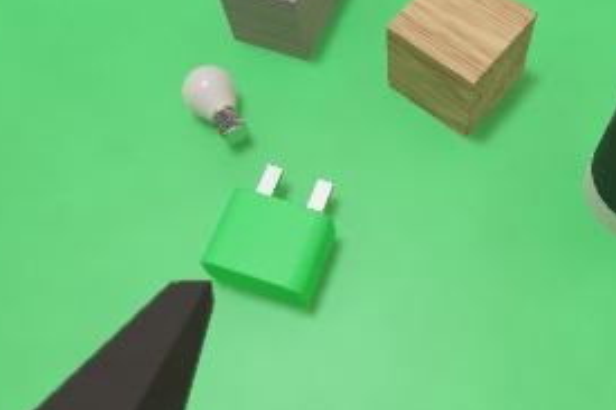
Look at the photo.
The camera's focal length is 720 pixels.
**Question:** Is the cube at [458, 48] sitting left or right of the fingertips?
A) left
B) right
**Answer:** B

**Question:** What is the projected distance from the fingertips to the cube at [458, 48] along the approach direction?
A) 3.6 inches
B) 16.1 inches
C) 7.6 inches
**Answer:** C

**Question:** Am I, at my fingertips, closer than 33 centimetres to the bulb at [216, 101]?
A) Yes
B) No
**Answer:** A

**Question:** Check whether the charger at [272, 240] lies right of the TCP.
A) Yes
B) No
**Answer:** B

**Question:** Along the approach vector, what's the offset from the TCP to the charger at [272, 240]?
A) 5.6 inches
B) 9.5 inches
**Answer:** A

